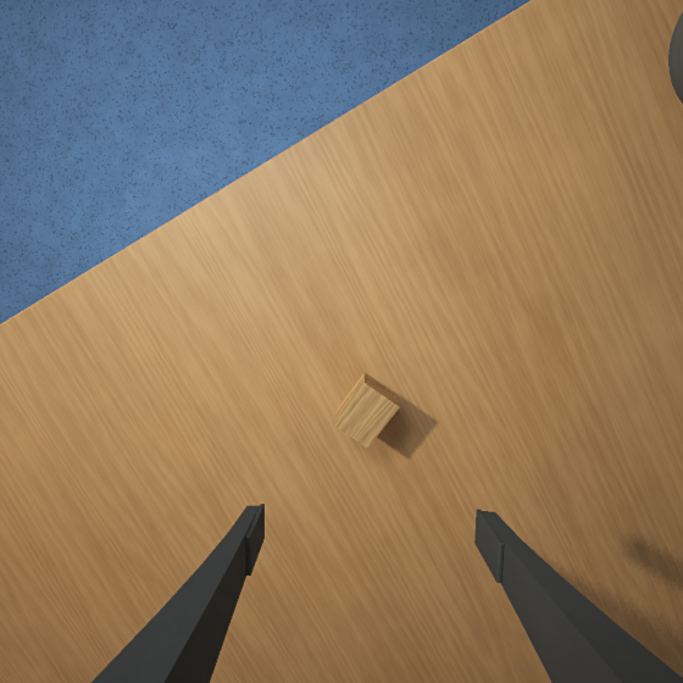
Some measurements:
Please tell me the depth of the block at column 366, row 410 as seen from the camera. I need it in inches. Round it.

8 in.

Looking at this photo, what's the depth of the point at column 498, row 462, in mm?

240 mm.

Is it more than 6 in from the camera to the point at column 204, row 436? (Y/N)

Y.

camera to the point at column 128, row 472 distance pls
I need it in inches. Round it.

10 in.

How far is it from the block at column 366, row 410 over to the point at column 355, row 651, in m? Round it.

0.22 m.

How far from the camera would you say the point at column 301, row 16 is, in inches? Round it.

36 in.

